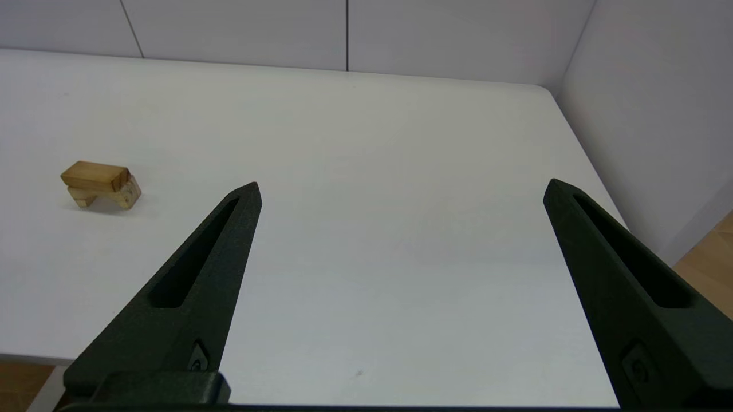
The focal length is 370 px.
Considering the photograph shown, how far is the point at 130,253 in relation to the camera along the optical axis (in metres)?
0.387

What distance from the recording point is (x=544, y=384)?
0.995ft

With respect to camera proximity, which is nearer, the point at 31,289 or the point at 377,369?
the point at 377,369

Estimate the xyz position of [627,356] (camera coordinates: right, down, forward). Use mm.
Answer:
(57, 32, 81)

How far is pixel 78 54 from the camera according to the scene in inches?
28.22

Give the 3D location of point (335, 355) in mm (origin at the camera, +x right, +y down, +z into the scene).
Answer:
(-28, 126, 316)

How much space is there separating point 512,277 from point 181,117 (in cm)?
53.2

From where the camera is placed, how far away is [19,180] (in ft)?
1.519

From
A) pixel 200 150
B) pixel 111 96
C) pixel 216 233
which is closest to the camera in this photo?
pixel 216 233

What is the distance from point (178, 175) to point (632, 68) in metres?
0.613

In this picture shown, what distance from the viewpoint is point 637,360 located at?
0.077m

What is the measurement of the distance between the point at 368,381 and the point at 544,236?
0.263 meters

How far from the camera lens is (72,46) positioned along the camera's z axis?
69.3cm

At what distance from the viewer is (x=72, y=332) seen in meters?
0.323

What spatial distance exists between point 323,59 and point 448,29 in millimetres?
225

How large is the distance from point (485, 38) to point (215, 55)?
1.604 ft

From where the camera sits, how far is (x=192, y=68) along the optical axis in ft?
2.303

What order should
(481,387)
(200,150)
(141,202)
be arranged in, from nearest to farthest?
(481,387)
(141,202)
(200,150)

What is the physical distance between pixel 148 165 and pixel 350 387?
39.7 cm

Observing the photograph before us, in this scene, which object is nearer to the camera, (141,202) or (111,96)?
(141,202)

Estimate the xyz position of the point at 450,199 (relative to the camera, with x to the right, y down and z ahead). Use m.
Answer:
(0.104, -0.011, 0.465)

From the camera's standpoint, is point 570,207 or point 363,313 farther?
point 363,313

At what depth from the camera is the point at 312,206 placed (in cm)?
44.8
